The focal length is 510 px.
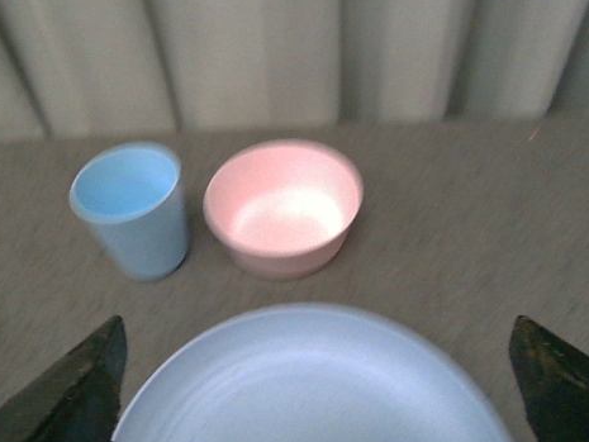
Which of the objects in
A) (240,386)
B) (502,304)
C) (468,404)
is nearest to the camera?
(468,404)

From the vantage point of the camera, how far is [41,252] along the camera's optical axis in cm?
42.3

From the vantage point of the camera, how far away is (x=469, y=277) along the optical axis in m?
0.384

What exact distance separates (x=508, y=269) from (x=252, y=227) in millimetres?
202

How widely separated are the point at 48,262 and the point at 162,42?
0.738 feet

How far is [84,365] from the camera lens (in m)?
0.081

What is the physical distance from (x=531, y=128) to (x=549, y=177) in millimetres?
76

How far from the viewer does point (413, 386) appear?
1.022ft

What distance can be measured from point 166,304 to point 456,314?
0.212 meters

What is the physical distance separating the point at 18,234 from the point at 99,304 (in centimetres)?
12.5

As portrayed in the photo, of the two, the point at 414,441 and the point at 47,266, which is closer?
the point at 414,441

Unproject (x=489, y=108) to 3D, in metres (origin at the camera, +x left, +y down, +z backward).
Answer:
(-0.206, -0.119, -0.541)

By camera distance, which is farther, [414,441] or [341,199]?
[341,199]

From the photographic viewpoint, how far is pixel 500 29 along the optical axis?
48.6cm

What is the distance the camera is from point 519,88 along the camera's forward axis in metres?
0.509

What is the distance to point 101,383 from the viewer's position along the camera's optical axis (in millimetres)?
84

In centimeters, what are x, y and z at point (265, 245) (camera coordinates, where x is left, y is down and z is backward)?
(2.4, 2.0, -41.4)

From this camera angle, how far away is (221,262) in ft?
1.328

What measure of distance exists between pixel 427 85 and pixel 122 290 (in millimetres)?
340

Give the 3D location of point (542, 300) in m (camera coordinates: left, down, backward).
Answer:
(-0.176, 0.057, -0.367)

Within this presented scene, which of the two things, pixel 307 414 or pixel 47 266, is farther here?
pixel 47 266

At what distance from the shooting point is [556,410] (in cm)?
8.8

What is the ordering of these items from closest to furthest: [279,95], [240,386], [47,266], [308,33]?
1. [240,386]
2. [47,266]
3. [308,33]
4. [279,95]
